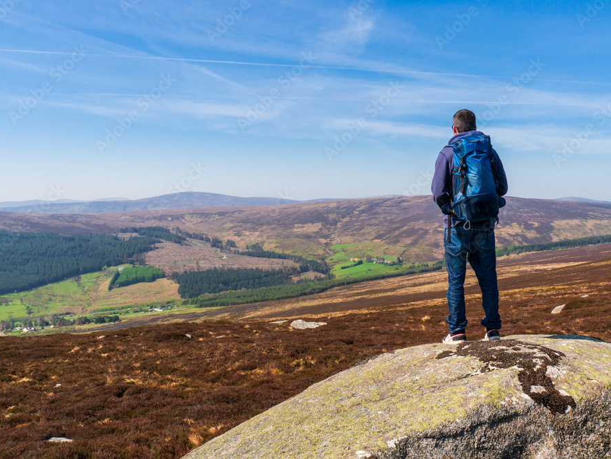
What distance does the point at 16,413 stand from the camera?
532 inches

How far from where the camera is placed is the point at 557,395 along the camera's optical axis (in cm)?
492

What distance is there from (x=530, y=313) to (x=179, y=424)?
2802 cm

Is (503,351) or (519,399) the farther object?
(503,351)

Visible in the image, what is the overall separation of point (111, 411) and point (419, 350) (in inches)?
479

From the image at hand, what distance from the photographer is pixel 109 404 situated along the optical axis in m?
14.0

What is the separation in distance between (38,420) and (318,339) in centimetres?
1552

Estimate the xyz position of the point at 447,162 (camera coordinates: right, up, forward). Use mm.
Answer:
(2984, 1405, 6907)

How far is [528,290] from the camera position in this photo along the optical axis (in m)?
50.2

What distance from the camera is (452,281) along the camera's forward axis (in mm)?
7456

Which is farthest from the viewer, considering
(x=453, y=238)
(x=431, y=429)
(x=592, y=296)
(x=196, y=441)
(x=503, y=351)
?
(x=592, y=296)

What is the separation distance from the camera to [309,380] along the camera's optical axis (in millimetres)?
15077

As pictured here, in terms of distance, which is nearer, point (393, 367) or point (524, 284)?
point (393, 367)

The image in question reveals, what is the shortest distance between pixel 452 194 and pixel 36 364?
26.7m

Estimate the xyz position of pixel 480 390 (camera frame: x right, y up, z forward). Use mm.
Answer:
(2686, -2472, 5051)

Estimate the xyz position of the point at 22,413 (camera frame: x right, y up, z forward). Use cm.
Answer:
(-1100, -715, 1344)

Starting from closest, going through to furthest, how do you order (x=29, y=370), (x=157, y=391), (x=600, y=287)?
(x=157, y=391) → (x=29, y=370) → (x=600, y=287)

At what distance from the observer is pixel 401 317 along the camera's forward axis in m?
33.7

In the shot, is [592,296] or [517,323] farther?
[592,296]

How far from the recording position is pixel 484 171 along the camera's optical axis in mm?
6462

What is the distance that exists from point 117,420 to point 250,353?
9811 mm

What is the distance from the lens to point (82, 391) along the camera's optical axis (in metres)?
15.8

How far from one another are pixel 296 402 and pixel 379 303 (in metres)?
75.1
